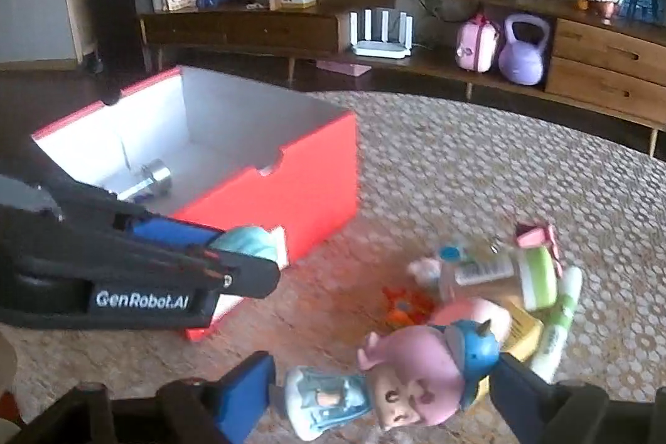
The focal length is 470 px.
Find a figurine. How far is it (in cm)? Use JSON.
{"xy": [420, 373], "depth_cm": 12.5}
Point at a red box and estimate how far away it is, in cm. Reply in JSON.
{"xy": [267, 183], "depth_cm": 33.7}
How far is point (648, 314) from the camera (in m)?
0.369
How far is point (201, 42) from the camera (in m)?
2.020
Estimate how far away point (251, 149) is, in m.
0.506
